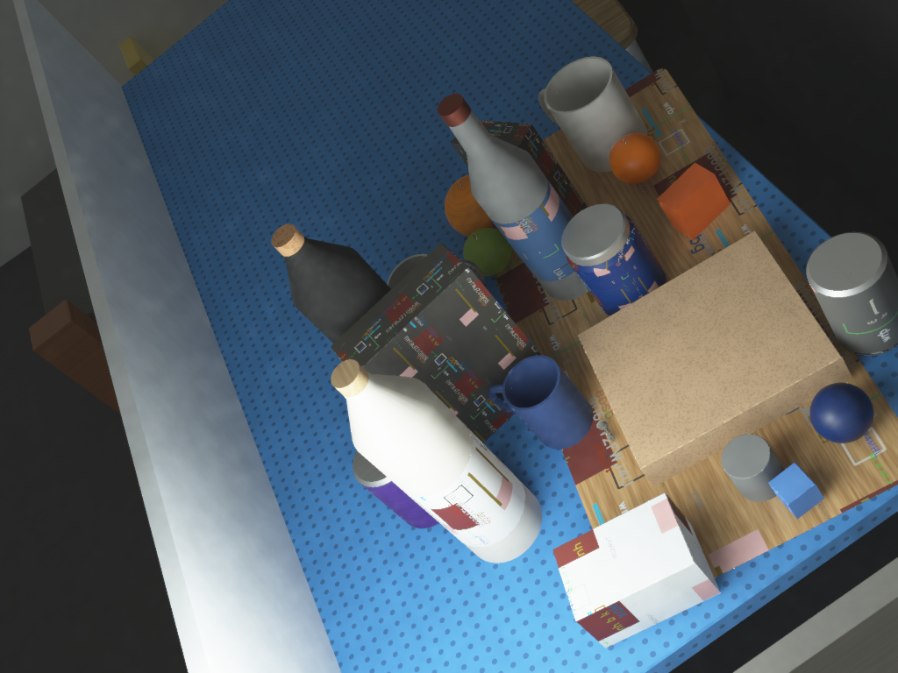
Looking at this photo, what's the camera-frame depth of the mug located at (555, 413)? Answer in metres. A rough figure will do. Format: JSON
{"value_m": 1.3}
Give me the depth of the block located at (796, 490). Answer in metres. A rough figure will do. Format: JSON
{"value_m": 1.1}
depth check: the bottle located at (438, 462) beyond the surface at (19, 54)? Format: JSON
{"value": false}
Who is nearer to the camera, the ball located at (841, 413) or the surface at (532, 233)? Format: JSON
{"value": "ball located at (841, 413)"}
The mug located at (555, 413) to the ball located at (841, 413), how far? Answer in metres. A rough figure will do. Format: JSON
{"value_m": 0.3}
